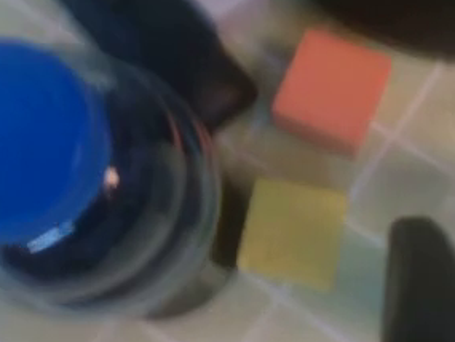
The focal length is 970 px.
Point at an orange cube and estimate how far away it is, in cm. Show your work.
Pixel: (336, 82)
Edges: (311, 139), (351, 43)
Size in pixels = √((351 - 311)² + (139 - 43)²) = 104 px
True size ≈ 4.1 cm
Distance from the camera = focal length · true size / size in pixels = 970 · 4.1 / 104 = 38.2 cm
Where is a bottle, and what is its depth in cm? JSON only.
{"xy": [66, 173], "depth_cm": 19.1}
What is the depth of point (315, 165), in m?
0.399
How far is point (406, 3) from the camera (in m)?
0.388
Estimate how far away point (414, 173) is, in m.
0.394
